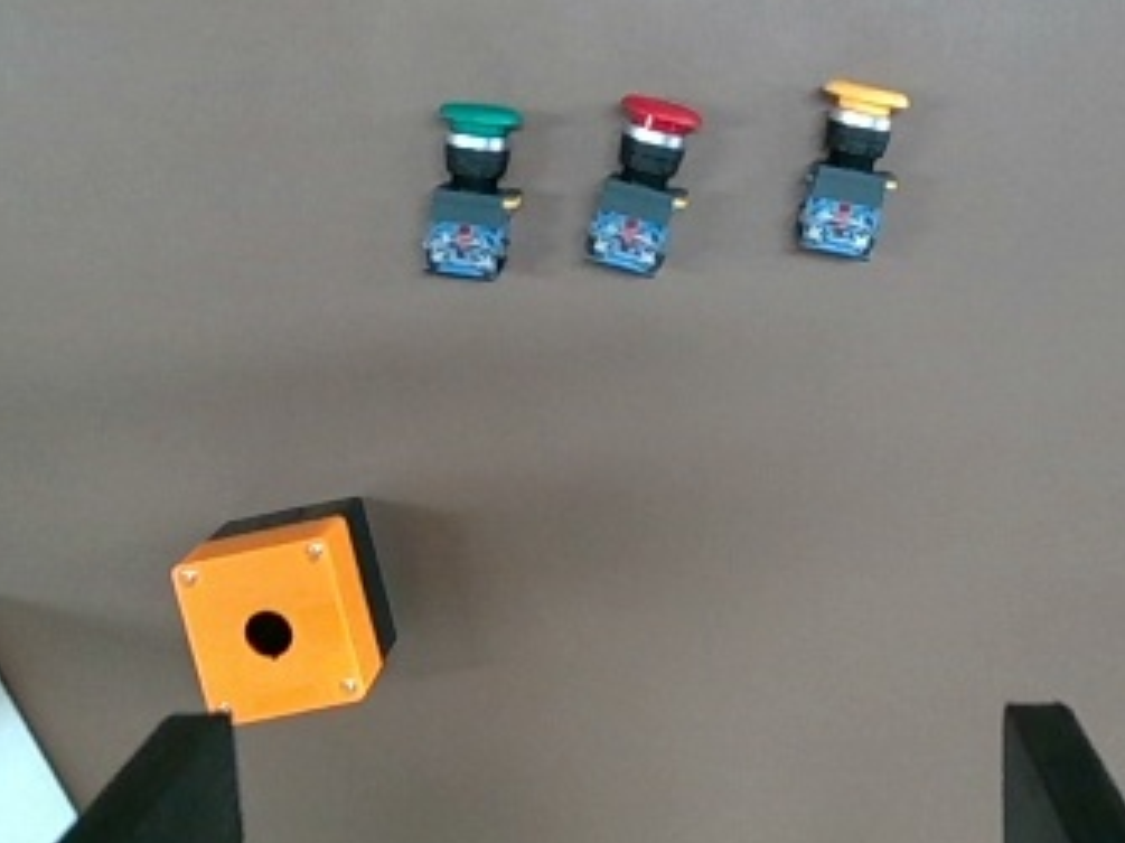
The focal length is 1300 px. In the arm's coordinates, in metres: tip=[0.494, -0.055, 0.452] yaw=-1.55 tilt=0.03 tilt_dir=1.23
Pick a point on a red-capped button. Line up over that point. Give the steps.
Red-capped button: at (656, 115)
Where the gripper would land: (705, 283)
Gap right in the image ≈ -0.021 m
Gap up in the image ≈ 0.079 m
Image right, in the arm's axes = (cos(yaw), sin(yaw)) = (cos(-1.55), sin(-1.55)) = (0.021, -1.000)
Image up, in the arm's axes = (-sin(yaw), cos(yaw)) = (1.000, 0.021)
Move = gap right × image right + gap up × image up = -0.021 × (0.021, -1.000) + 0.079 × (1.000, 0.021) = (0.079, 0.023) m
Goal = tip + move = (0.494, -0.055) + (0.079, 0.023) = (0.573, -0.032) m
Length of the move = √(0.079² + 0.023²) = 0.082 m
Lined up before the move (within 0.02 m)? 0.082 ≥ 0.02, so no
